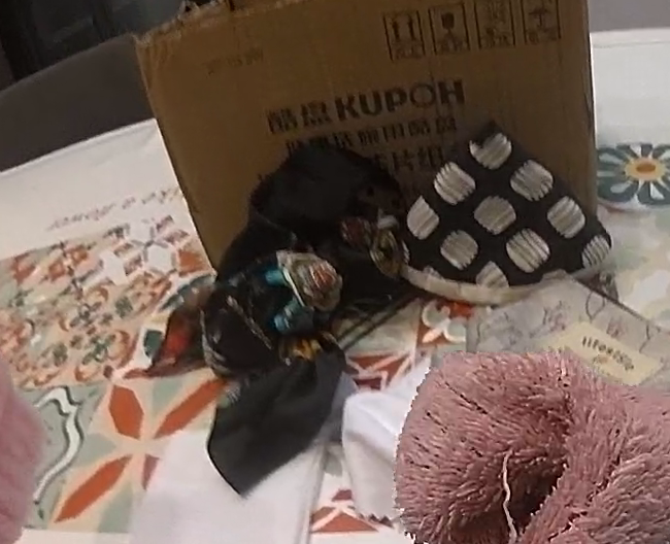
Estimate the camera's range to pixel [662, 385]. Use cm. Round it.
About 21 centimetres.
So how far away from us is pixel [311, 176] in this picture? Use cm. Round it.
About 32 centimetres.
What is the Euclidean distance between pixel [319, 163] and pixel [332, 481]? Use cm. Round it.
About 16 centimetres.
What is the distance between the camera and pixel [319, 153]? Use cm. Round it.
About 32 centimetres.
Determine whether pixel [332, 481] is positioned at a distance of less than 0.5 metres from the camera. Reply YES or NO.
YES.
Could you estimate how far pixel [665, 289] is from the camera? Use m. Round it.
About 0.28 metres.
